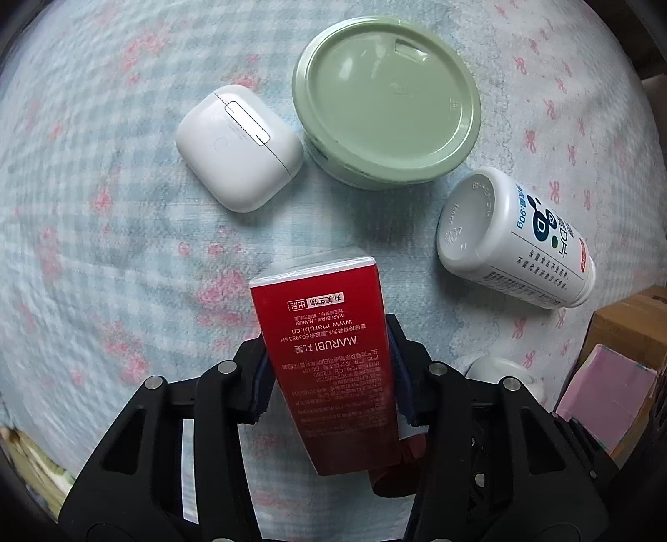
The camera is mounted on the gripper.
**Question:** what depth is pixel 411,133 at
**Answer:** approx. 72mm

**Question:** Find the red box and give the pixel.
**Answer:** 321,333

